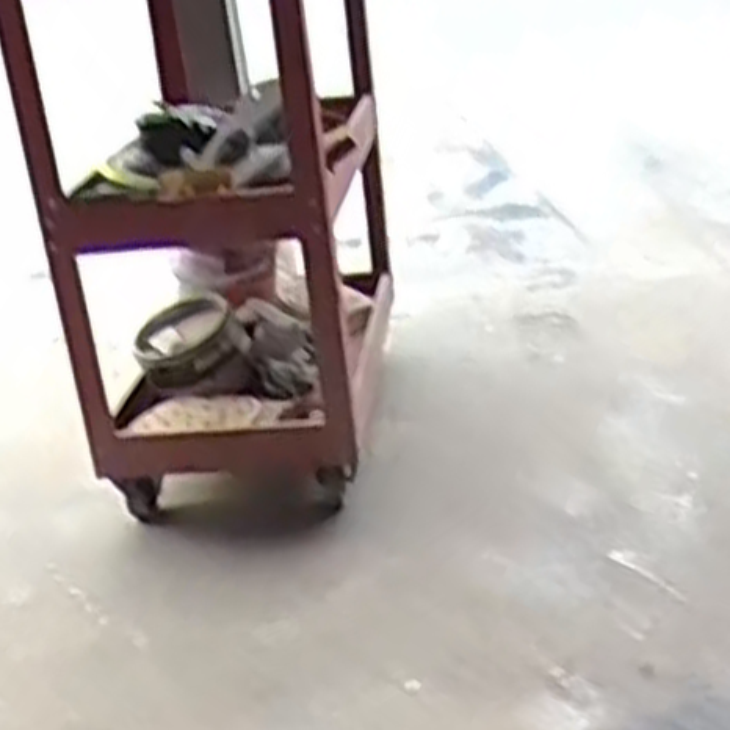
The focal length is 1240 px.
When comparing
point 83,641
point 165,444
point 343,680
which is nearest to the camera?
point 343,680

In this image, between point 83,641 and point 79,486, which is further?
point 79,486

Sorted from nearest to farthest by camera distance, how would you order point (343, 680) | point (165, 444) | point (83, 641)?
point (343, 680) < point (83, 641) < point (165, 444)

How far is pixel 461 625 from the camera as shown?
126.3cm

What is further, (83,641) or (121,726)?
(83,641)

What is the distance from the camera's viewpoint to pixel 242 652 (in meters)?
1.318

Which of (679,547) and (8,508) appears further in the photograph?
(8,508)

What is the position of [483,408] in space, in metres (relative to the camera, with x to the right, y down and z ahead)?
(0.164, 0.060, 1.714)

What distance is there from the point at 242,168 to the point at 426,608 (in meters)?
0.586

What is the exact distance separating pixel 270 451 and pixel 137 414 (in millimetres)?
242

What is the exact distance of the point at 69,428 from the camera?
1756 mm

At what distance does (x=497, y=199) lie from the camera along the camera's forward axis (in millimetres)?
2587

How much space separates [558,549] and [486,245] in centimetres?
104.1

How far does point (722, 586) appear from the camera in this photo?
1.317 meters

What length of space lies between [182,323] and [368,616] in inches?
21.48

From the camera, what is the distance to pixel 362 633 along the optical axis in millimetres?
1280

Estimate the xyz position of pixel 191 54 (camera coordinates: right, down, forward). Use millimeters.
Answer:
(-247, -443, 1799)

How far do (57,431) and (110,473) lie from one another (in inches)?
10.71

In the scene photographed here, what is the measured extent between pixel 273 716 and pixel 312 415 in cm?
44.7

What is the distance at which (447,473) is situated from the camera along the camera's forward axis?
1565 mm

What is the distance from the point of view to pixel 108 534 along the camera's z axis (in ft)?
5.114

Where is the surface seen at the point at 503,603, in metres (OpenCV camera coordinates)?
(0.146, 0.253, 1.295)

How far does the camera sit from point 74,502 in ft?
5.245
